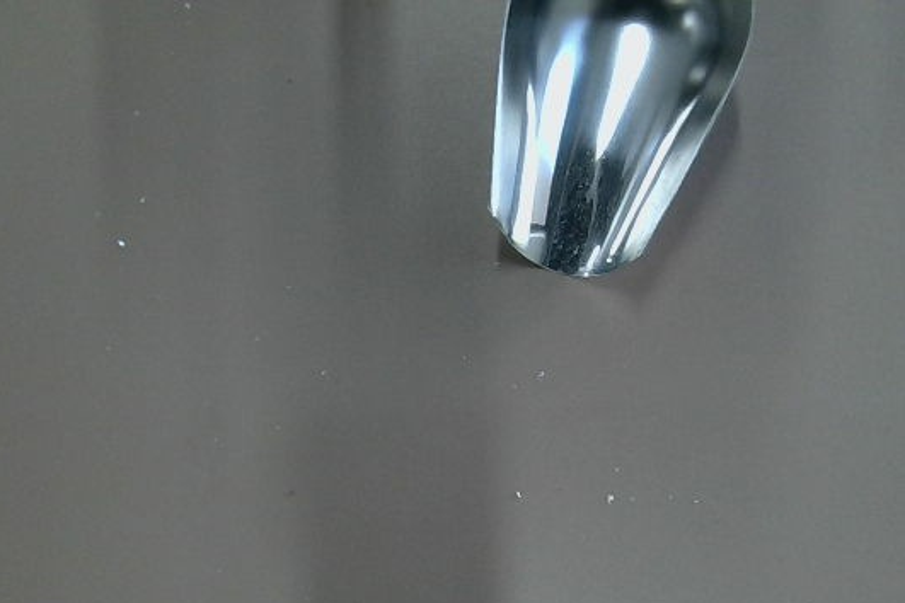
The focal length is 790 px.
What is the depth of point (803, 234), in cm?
34.1
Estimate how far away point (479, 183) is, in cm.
36.1
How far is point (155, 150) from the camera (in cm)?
38.1
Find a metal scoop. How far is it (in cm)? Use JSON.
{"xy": [612, 86], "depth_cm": 32.9}
